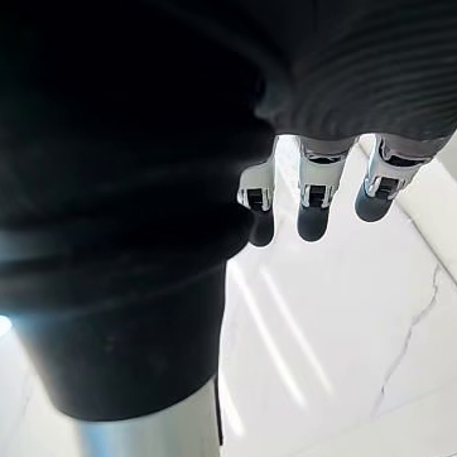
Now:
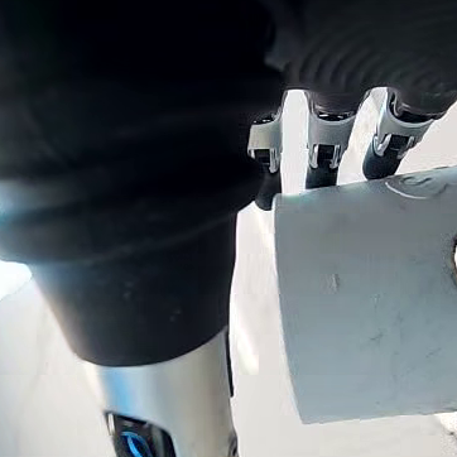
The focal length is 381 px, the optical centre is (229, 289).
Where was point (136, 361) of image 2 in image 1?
on the gripper
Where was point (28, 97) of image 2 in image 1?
on the gripper
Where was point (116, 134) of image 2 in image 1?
on the gripper
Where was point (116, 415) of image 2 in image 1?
on the gripper
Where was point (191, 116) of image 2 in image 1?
on the gripper
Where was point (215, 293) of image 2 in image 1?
on the gripper
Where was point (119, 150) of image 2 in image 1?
on the gripper
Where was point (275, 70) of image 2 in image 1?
on the gripper
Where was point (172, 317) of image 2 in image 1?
on the gripper
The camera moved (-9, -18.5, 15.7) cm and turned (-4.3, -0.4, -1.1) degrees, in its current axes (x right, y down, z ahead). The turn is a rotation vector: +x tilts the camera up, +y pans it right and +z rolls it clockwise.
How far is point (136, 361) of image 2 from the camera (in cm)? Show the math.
In image 1: it moves with the camera, so can't triangulate
Depth by eye: about 6.5 cm
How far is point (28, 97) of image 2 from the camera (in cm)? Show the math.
In image 1: it moves with the camera, so can't triangulate
Depth by eye: about 4.7 cm
